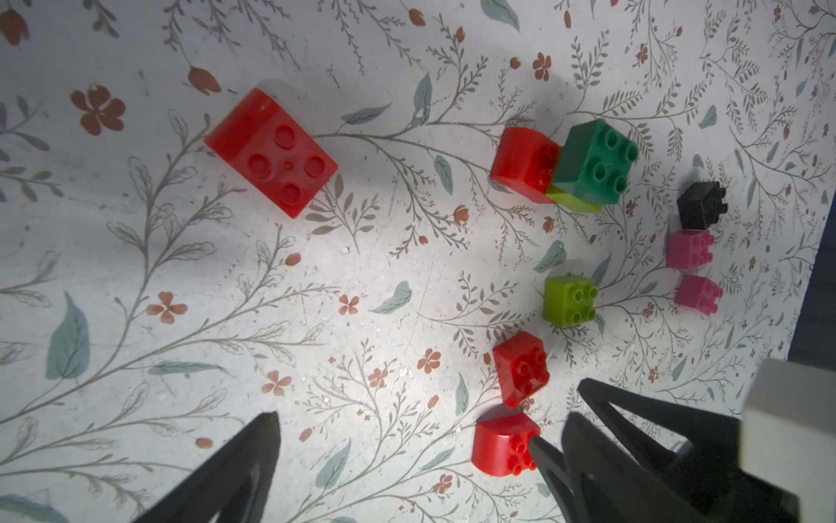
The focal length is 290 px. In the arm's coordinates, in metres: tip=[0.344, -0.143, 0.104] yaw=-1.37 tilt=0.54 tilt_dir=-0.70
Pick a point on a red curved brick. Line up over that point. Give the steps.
Red curved brick: pixel (525, 164)
Spot straight below the gripper: (354, 331)
Error right in the image: about 0.104 m
Error up in the image: about 0.093 m
Image right, in the arm's axes = (cos(yaw), sin(yaw)) = (cos(-1.37), sin(-1.37)) = (0.199, -0.980)
Image up, in the arm's axes = (-sin(yaw), cos(yaw)) = (0.980, 0.199)
Move = error right * image right + error up * image up = 0.104 * (0.199, -0.980) + 0.093 * (0.980, 0.199) = (0.112, -0.083) m
Target = tip + move = (0.344, -0.143) + (0.112, -0.083) = (0.456, -0.226) m
Length of the move = sqrt(0.112^2 + (-0.083)^2) = 0.139 m
Lined up to begin with (within 0.02 m)? 0.139 >= 0.02, so no
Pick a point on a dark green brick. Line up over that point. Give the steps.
Dark green brick: pixel (594, 160)
Spot straight below the gripper: (354, 331)
Error right in the image: about 0.114 m
Error up in the image: about 0.091 m
Image right, in the arm's axes = (cos(yaw), sin(yaw)) = (cos(-1.37), sin(-1.37)) = (0.199, -0.980)
Image up, in the arm's axes = (-sin(yaw), cos(yaw)) = (0.980, 0.199)
Move = error right * image right + error up * image up = 0.114 * (0.199, -0.980) + 0.091 * (0.980, 0.199) = (0.112, -0.094) m
Target = tip + move = (0.344, -0.143) + (0.112, -0.094) = (0.456, -0.237) m
Length of the move = sqrt(0.112^2 + (-0.094)^2) = 0.146 m
Lined up to begin with (within 0.02 m)? 0.146 >= 0.02, so no
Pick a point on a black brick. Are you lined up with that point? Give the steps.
Black brick: pixel (702, 205)
Spot straight below the gripper: (354, 331)
Error right in the image: about 0.321 m
Error up in the image: about 0.073 m
Image right, in the arm's axes = (cos(yaw), sin(yaw)) = (cos(-1.37), sin(-1.37)) = (0.199, -0.980)
Image up, in the arm's axes = (-sin(yaw), cos(yaw)) = (0.980, 0.199)
Move = error right * image right + error up * image up = 0.321 * (0.199, -0.980) + 0.073 * (0.980, 0.199) = (0.135, -0.300) m
Target = tip + move = (0.344, -0.143) + (0.135, -0.300) = (0.479, -0.443) m
Length of the move = sqrt(0.135^2 + (-0.300)^2) = 0.329 m
Lined up (within 0.02 m)? 0.329 >= 0.02, so no
